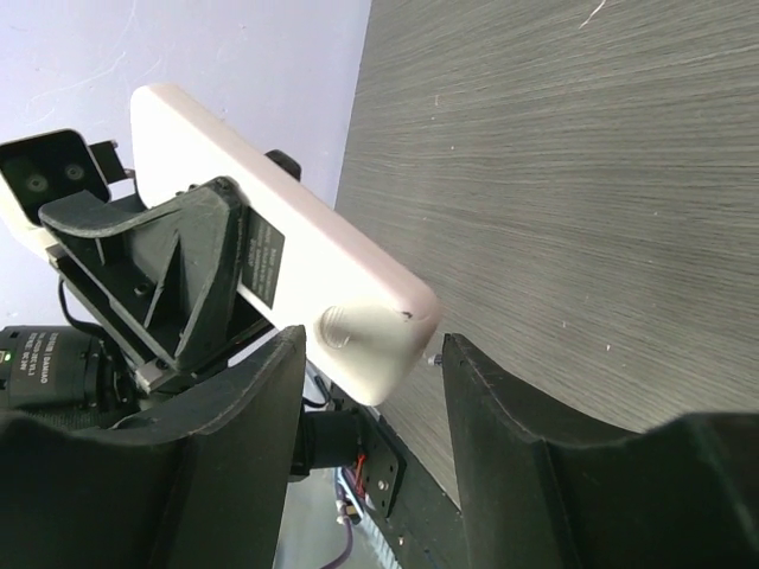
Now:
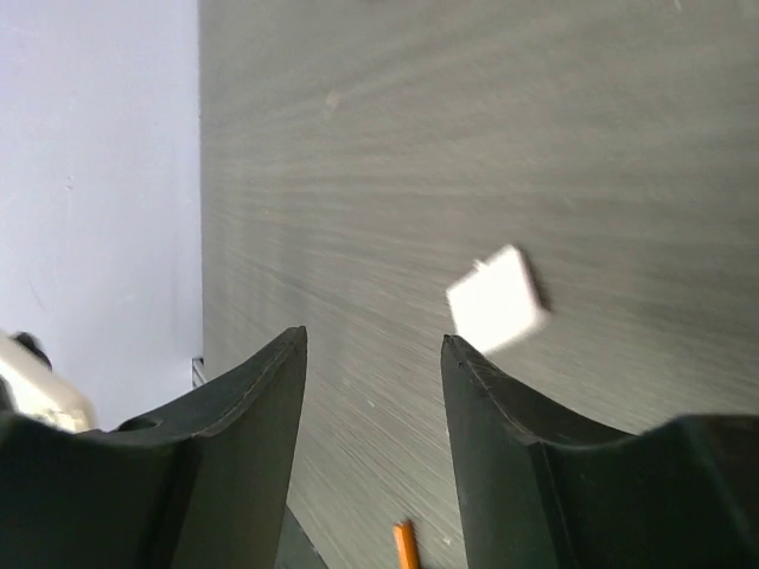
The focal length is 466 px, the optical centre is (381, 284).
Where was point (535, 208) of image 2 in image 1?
out of view
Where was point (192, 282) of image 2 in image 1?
hidden
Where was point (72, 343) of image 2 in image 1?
hidden
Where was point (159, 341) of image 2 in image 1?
hidden
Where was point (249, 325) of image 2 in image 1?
hidden
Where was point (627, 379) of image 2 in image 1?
out of view
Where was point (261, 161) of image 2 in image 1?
[455, 95]
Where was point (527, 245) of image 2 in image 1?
out of view
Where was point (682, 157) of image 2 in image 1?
out of view
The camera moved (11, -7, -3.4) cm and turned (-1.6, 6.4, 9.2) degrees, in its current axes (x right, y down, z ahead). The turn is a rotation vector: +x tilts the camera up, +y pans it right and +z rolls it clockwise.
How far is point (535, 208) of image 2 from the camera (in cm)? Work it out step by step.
Match in image 1: out of view, so can't triangulate
Depth by eye ≈ 19.0 cm
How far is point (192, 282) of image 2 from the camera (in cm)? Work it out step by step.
Match in image 1: hidden, so can't triangulate
Depth by eye ≈ 77.0 cm
